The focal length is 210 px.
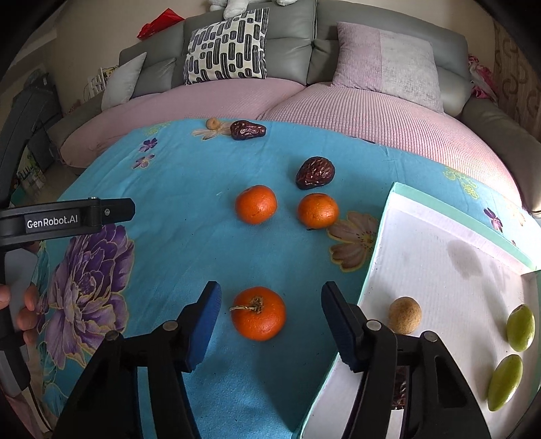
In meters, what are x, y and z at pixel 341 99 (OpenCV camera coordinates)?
(0.181, -0.337, 0.422)

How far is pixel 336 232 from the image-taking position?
184 millimetres

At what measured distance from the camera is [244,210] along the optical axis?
179 mm

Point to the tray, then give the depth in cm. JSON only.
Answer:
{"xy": [440, 236], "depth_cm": 16.4}

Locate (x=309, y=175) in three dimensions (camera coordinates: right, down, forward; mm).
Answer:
(42, -59, 207)

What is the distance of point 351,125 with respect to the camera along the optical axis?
342 mm

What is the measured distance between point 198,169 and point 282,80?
0.691 metres

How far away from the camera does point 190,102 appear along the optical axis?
19.73 inches

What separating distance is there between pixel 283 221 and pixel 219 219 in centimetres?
6.2

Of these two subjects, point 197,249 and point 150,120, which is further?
point 150,120

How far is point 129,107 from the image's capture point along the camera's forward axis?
0.710 meters

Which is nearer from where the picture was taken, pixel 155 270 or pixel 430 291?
pixel 430 291

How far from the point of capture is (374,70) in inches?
17.48

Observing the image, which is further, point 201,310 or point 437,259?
point 437,259

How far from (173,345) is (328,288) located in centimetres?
7.6

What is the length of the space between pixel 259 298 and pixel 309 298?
44mm

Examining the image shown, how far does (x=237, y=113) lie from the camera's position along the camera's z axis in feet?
1.424

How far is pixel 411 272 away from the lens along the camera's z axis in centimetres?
14.5
